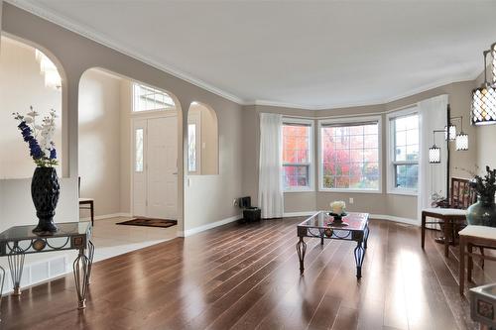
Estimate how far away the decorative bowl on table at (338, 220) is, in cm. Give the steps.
Endpoints: (328, 224), (348, 224)
Real span ≈ 23.0 cm
Span in pixels = 348 - 328 = 20 px
Focal length ≈ 300 px
Distance from the camera = focal length * real span / span in pixels = 300 * 23.0 / 20 = 345.0 cm
